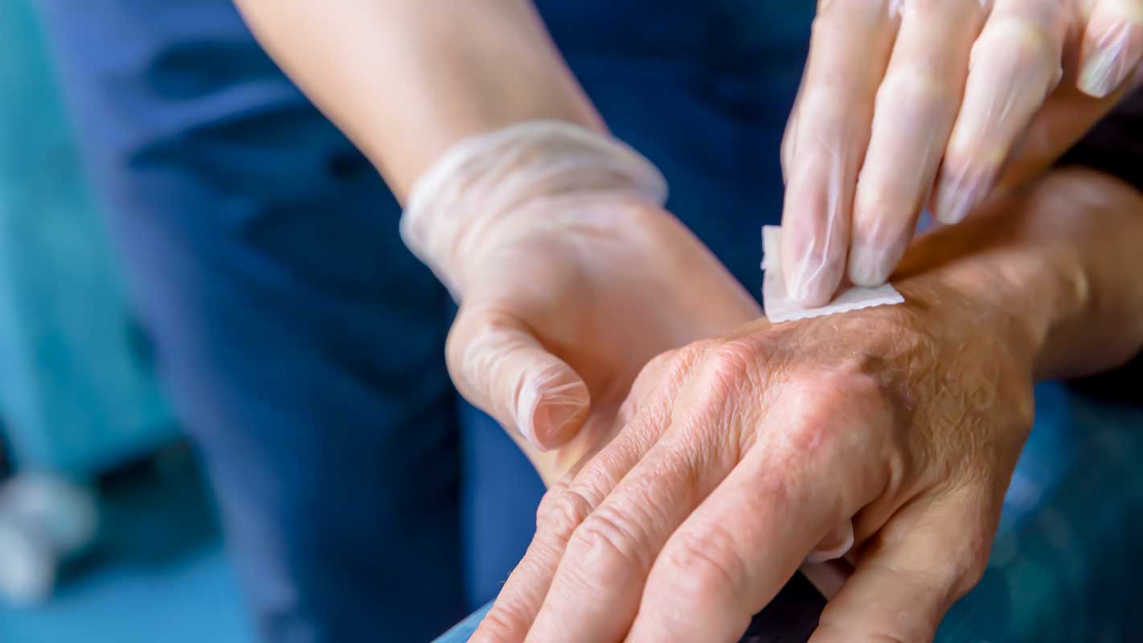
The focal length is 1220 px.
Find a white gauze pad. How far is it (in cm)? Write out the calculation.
Position in the image: (796, 311)
Endpoints: (766, 276), (903, 303)
Size in the image = √((903 - 766)² + (303 - 276)²) = 140 px
Actual size ≈ 4.6 cm
Depth = focal length × actual size / size in the image = 1220 × 4.6 / 140 = 40.1 cm
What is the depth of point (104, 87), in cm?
58.2
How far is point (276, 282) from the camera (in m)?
0.584
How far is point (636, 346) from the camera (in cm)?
44.6
